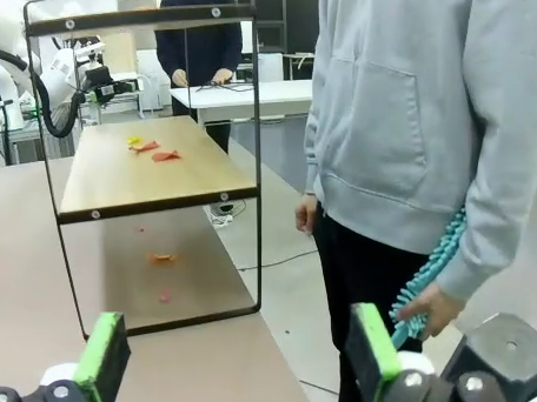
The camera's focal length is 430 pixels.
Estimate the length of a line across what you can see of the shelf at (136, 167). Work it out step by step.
Real size ≈ 20.2 cm
Opposite edges: (68, 177), (226, 155)
Size in the image = √((226 − 68)² + (177 − 155)²) = 160 px
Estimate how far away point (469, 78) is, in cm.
47.5
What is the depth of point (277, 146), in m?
4.15
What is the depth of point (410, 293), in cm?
60.2
